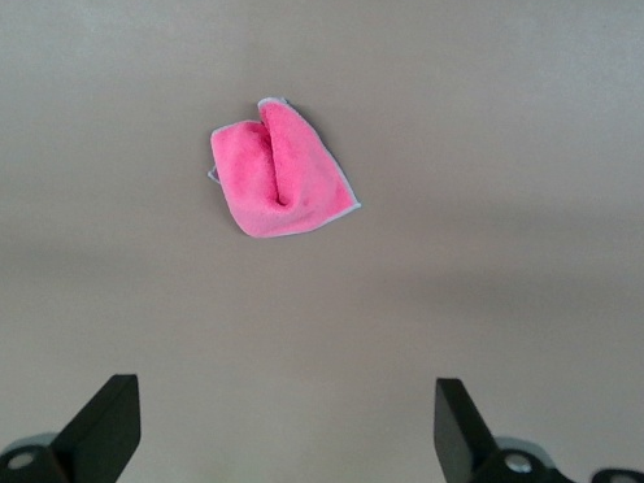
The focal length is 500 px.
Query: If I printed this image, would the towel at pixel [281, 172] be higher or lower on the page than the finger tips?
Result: higher
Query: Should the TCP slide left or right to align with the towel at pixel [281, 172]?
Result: left
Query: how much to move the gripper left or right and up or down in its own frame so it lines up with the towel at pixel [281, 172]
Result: left by 3.1 centimetres, up by 5.3 centimetres
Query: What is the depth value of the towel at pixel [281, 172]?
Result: 51.2 centimetres
